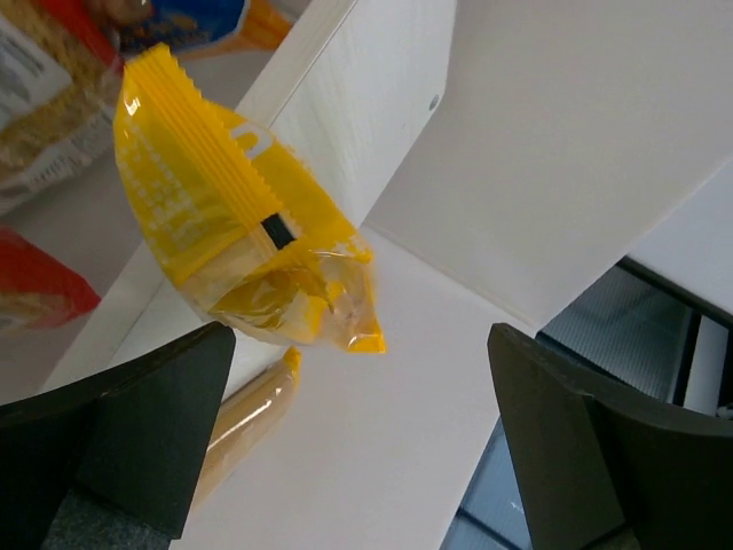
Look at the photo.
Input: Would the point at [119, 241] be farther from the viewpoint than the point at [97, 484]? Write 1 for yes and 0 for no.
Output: 1
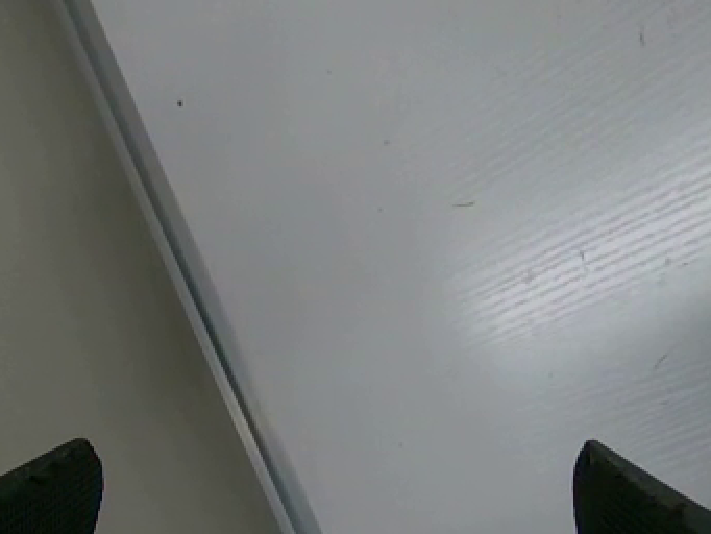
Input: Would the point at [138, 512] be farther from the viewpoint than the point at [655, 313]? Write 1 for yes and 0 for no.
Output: 1
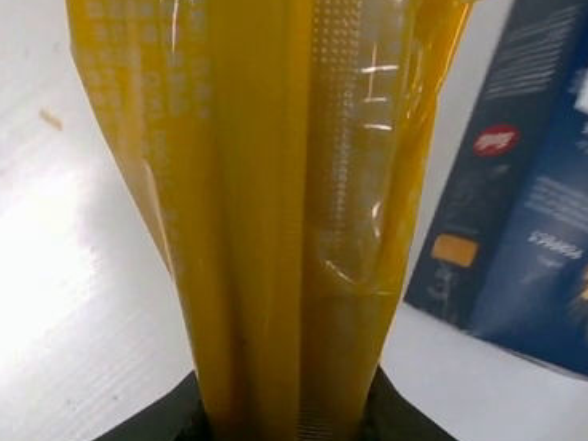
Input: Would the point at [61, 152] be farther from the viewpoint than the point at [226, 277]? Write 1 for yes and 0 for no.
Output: 1
